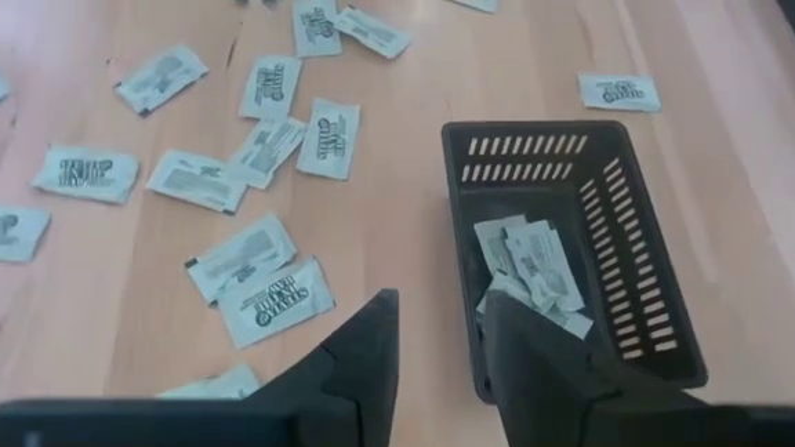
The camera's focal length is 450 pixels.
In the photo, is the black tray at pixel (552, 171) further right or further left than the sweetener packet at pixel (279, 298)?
right
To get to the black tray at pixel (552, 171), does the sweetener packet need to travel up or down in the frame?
up
